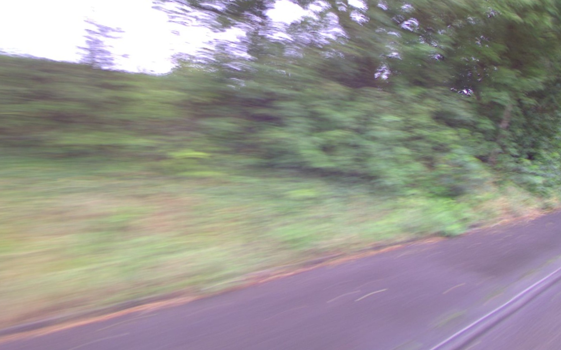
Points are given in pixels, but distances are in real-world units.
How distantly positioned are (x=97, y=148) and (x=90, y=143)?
48cm

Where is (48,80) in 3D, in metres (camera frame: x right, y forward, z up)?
(-2.48, 4.38, 0.98)

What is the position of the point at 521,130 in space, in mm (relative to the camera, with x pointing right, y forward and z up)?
(6618, 11416, 1189)

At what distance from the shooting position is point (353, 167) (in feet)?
20.4

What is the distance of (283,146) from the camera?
5954 millimetres

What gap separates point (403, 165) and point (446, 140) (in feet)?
4.75

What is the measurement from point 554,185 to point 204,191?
10.2m

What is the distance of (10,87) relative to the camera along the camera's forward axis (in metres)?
4.18

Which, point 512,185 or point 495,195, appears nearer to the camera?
point 495,195

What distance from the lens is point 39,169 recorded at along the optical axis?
4.25 metres

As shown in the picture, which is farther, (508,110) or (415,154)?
(508,110)

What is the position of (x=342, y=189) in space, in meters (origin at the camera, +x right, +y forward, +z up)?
(0.92, 6.26, -0.20)

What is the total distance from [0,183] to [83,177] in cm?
76

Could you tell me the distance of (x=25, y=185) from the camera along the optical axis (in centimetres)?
407

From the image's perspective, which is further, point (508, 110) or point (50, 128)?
point (508, 110)

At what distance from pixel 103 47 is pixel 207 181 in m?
1.90

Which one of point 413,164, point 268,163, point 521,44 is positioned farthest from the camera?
point 521,44

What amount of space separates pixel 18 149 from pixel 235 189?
243 cm

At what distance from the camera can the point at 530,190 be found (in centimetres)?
934

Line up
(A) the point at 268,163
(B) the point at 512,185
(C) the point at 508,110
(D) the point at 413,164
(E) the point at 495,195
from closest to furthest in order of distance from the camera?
(A) the point at 268,163
(D) the point at 413,164
(E) the point at 495,195
(B) the point at 512,185
(C) the point at 508,110

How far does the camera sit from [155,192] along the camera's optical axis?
472cm

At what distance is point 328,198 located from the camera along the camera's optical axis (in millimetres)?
5958

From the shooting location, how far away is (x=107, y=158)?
4821mm
